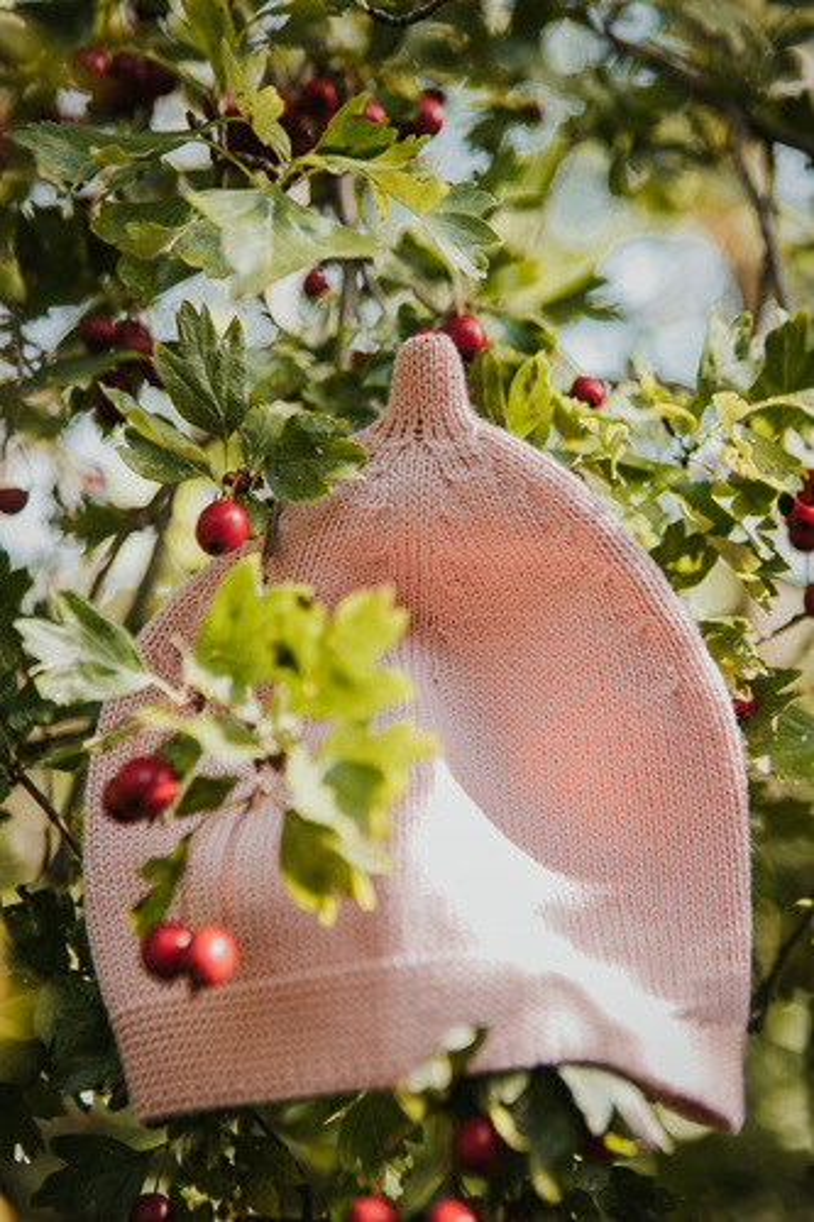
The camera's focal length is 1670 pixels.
Q: Say the depth of the green leaf at x=275, y=235. In inches, please.
A: 16.3 in
Q: Based on this photo, what's the distance between the pink knitted hat at x=482, y=827 and the green leaf at x=275, y=235? In inches, please.
A: 6.2 in
Q: What's the range from the camera to the spot at x=673, y=531? In inches, please.
A: 20.9 in
